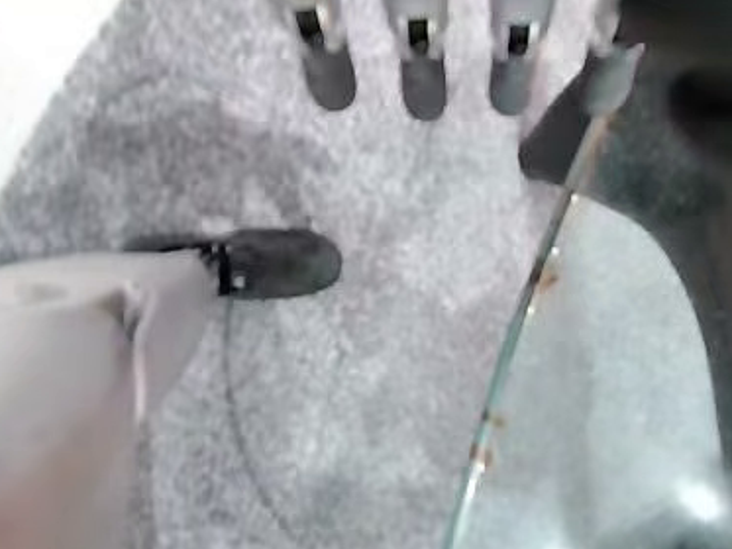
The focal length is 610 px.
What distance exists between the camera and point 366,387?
66.6 centimetres

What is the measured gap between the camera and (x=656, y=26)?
0.181 feet

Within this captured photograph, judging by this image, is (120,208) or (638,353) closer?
(638,353)

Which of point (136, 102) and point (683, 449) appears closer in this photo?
point (683, 449)

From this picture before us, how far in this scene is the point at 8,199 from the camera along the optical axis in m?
0.611

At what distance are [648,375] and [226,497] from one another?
19.45 inches

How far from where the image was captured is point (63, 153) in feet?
2.009

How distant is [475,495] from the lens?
27.8 cm

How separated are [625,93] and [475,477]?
194 mm

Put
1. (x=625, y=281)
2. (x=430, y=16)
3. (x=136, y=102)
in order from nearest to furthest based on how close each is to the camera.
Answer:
(x=430, y=16)
(x=625, y=281)
(x=136, y=102)

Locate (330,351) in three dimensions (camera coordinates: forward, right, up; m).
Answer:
(0.657, -0.035, -0.081)

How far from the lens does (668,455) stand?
28.6 cm

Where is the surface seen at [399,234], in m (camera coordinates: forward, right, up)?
(0.656, 0.036, 0.042)

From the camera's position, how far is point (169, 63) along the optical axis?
616 mm

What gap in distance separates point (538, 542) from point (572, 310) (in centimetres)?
11.0

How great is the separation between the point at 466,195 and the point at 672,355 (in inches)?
15.97

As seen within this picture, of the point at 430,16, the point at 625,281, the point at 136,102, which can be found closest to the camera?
the point at 430,16

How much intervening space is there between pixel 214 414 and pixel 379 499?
195 mm

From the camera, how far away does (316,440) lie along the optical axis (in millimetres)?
664

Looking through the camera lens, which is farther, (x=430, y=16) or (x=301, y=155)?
(x=301, y=155)

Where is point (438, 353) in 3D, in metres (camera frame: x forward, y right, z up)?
(0.676, 0.080, -0.088)

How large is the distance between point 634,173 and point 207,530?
22.33 inches

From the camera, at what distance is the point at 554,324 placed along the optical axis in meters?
0.274
